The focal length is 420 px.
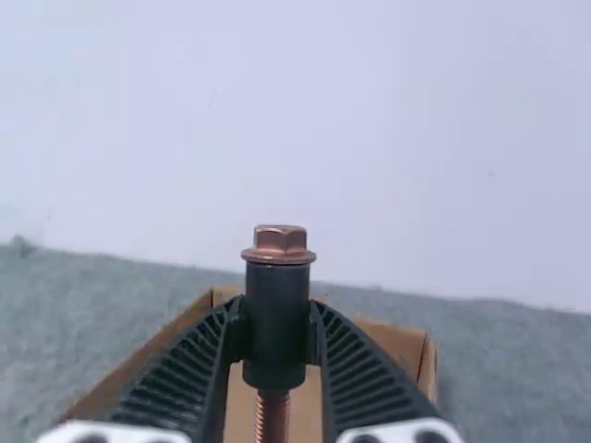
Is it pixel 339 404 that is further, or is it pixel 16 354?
pixel 16 354

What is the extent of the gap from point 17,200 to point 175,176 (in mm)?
189

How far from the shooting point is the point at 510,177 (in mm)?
377

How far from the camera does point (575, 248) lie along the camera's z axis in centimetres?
39.3

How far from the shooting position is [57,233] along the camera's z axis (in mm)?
451

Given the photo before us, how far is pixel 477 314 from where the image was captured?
40.7 centimetres

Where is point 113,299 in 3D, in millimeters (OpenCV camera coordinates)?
(-157, 71, 369)

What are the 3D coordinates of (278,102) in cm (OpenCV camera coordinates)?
(-1.2, -10.4, 37.5)

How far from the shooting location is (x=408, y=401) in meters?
0.083

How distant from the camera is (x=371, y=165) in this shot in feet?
1.249

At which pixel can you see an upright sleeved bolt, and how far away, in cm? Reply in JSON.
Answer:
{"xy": [275, 305], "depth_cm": 11.7}

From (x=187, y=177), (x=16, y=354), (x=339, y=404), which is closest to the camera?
(x=339, y=404)

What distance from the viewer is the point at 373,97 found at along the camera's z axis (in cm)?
36.7

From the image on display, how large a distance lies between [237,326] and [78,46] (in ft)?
1.278

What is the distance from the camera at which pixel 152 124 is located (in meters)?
0.397

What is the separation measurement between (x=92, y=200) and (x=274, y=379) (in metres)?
0.379

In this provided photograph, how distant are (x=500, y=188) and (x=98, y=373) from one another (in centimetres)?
35.9

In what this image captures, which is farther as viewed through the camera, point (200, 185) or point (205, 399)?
point (200, 185)
